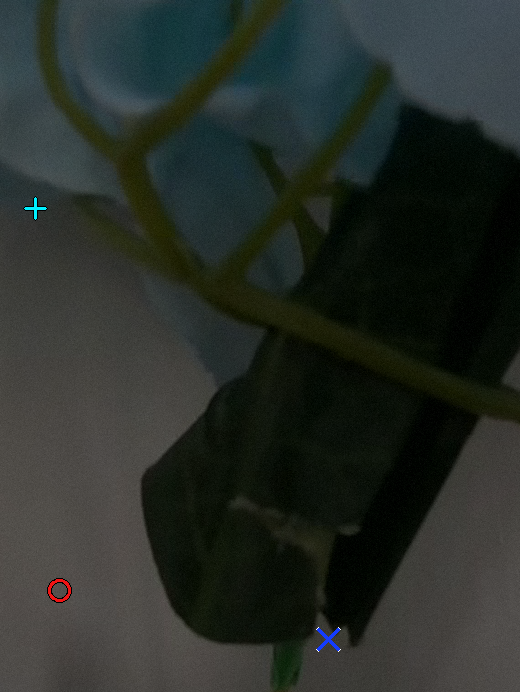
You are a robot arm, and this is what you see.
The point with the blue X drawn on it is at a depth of 0.138 m.
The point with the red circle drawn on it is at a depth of 0.141 m.
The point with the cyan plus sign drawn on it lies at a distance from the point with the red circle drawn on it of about 0.073 m.
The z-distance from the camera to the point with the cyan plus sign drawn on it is 0.122 m.
